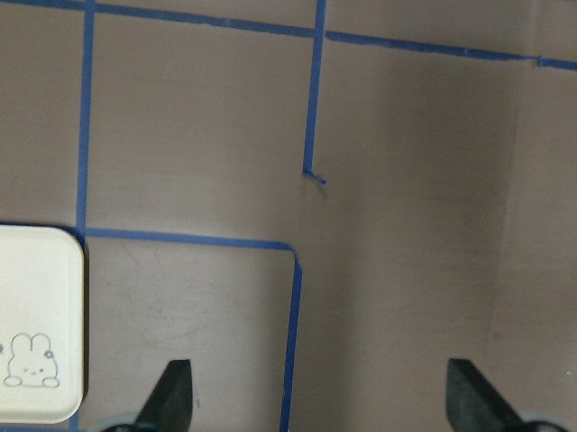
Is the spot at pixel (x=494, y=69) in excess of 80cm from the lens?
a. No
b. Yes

a.

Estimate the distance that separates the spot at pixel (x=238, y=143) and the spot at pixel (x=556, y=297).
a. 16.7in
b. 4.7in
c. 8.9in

a.

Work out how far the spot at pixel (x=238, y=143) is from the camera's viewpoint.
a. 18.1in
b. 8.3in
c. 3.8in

a.

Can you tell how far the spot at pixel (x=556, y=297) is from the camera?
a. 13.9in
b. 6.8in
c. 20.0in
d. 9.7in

c.

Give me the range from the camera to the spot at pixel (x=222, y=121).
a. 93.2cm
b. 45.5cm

b.

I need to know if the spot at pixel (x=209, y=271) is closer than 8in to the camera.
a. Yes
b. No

b.

